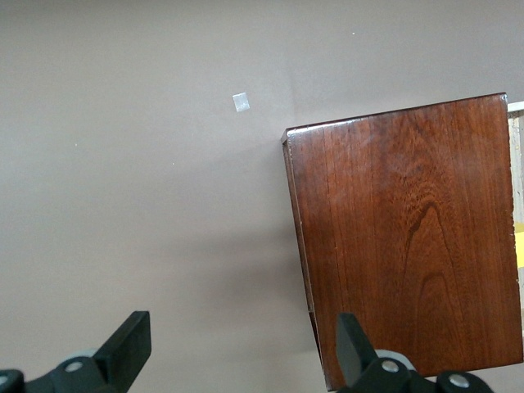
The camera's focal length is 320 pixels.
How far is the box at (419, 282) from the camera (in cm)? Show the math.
True size ≈ 33.8 cm
Edge pixels: (392, 112), (434, 375)
Size in the image = sqrt((434 - 392)^2 + (375 - 112)^2) = 266 px
Depth = focal length * true size / size in the image = 320 * 33.8 / 266 = 40.7 cm
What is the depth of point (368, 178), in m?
0.372
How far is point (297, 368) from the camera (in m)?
0.631
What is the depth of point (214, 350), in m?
0.627
